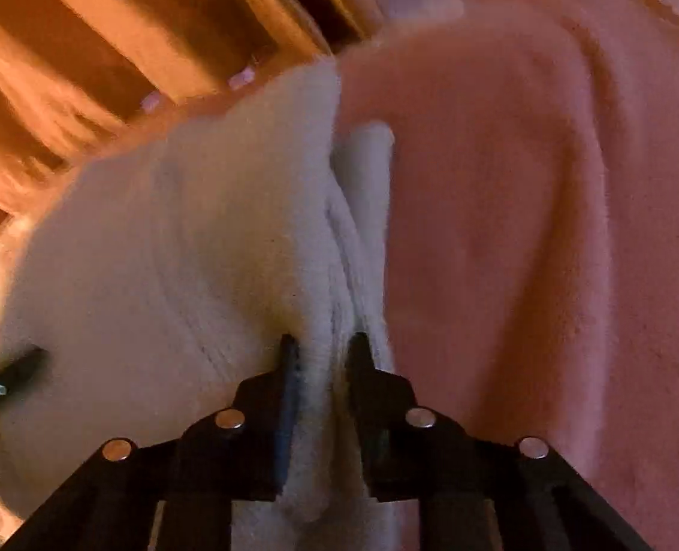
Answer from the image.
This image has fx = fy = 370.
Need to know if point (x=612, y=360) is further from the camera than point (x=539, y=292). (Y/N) N
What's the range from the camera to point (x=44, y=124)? 35.9 cm
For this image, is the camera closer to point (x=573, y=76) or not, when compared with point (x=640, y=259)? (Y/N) N
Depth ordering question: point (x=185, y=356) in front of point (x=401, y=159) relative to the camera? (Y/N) Y
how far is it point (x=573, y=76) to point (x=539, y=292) 13.8 cm
